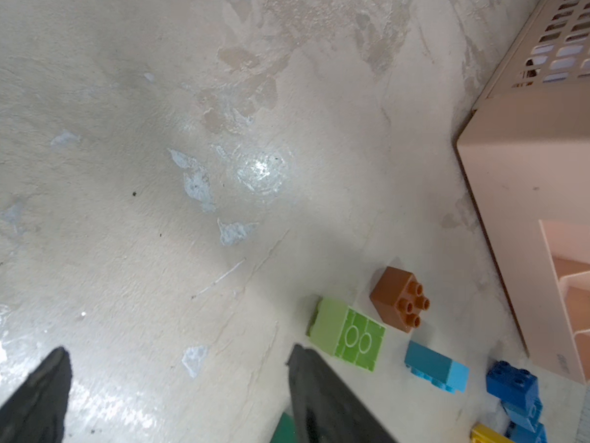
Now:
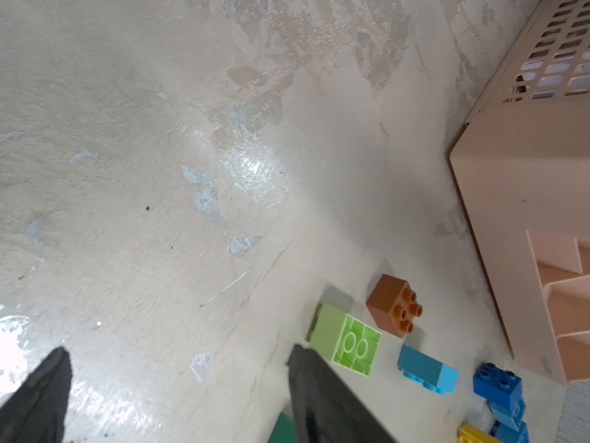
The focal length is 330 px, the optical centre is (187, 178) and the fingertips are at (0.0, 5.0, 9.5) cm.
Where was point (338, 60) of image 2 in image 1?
[336, 42]
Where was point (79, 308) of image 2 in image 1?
[62, 298]
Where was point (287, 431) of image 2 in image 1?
[288, 433]
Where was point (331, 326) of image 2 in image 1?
[332, 320]
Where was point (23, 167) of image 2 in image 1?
[0, 149]
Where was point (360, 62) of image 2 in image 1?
[360, 45]
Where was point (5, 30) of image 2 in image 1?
out of view
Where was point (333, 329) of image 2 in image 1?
[334, 322]
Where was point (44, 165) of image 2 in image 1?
[23, 147]
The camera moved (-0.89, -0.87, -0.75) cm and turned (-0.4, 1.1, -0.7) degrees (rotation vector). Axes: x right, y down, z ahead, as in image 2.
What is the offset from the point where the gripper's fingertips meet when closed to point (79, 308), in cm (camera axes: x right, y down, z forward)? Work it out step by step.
Match in image 1: (62, 298)
Lens distortion: small
With the camera's turn undone = (62, 298) rotated by (0.4, -1.1, 0.7) degrees = (54, 295)
Parallax in x = 54 - 79 = -25 px
Pixels from centre = 54 - 187 = -133 px
Depth = (focal length * move right - pixels from centre * move ahead) / parallax = (330 * (-0.89) - (-133) * (-0.75)) / (-25) = (-293.7 - 99.75) / (-25) = -393.45 / (-25) = 15.7 cm
Right of the camera ≈ -5.2 cm
Down from the camera ≈ 5.8 cm
From the fingertips = (right, down, depth) - fingertips = (-5.2, 5.8, 15.7) - (0.0, 5.0, 9.5) = (-5.2, 0.8, 6.2) cm
Between the fingers? no
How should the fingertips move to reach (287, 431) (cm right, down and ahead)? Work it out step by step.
Match in image 1: (288, 433)
Lens distortion: small
With the camera's turn undone = (288, 433) rotated by (0.4, -1.1, 0.7) degrees = (278, 429)
Parallax in x = 278 - 287 = -9 px, too small to triangulate
Estimated depth ≈ 22.0 cm
Right of the camera ≈ 6.7 cm
Down from the camera ≈ 15.9 cm
From the fingertips = (right, down, depth) - fingertips = (6.7, 15.9, 22.0) - (0.0, 5.0, 9.5) = (6.7, 10.9, 12.5) cm
Between the fingers? no
